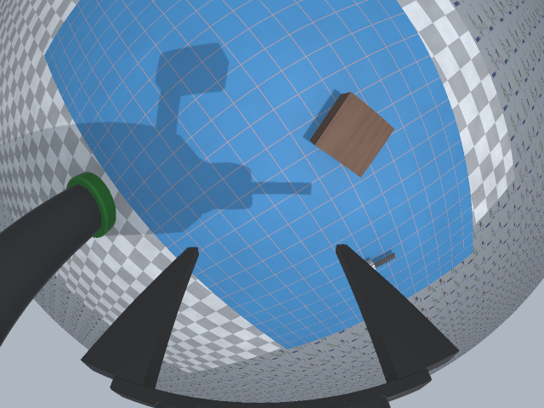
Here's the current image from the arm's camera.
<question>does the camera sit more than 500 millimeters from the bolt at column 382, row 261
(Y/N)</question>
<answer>N</answer>
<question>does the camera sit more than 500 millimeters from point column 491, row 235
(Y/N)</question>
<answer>Y</answer>
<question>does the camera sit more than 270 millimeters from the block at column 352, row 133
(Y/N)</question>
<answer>N</answer>
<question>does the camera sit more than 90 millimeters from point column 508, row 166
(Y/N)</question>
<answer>Y</answer>
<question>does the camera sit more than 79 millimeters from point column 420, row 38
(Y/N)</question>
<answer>Y</answer>
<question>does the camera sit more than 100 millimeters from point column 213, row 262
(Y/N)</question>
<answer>Y</answer>
